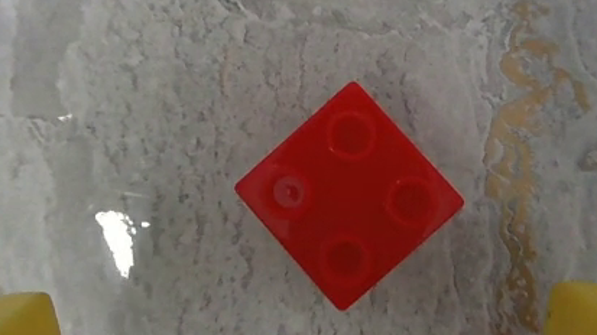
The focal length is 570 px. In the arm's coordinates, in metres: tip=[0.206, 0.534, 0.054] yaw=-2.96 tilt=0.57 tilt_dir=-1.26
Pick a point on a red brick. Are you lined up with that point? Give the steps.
Red brick: at (350, 192)
Going straight down, the gripper lands at: (305, 296)
Offset right in the picture ≈ 0.009 m
Offset up in the picture ≈ 0.020 m
Picture right, in the arm's axes = (cos(yaw), sin(yaw)) = (cos(-2.96), sin(-2.96)) = (-0.984, -0.181)
Picture up, in the arm's axes = (-sin(yaw), cos(yaw)) = (0.181, -0.984)
Move = offset right × picture right + offset up × picture up = 0.009 × (-0.984, -0.181) + 0.020 × (0.181, -0.984) = (-0.005, -0.021) m
Goal = tip + move = (0.206, 0.534) + (-0.005, -0.021) = (0.201, 0.513) m
Distance to move = √((-0.005)² + (-0.021)²) = 0.022 m
Lined up (within 0.02 m)? 0.022 ≥ 0.02, so no
